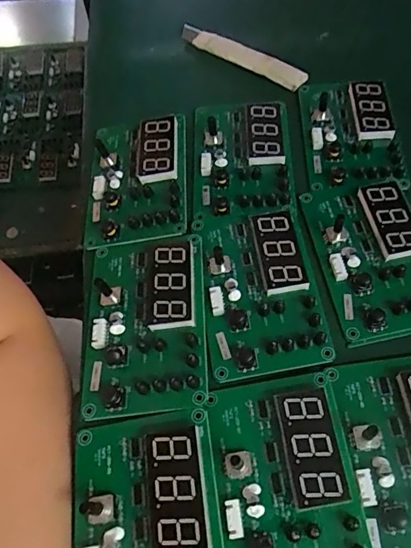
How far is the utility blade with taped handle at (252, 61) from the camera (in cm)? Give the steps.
Endpoints: (182, 28), (303, 83)
Real size: about 12.4 cm
Apparent size = sqrt((303 - 182)^2 + (83 - 28)^2) = 133 px
Focal length: about 450 px
Distance = focal length * real size / apparent size = 450 * 12.4 / 133 = 42.0 cm
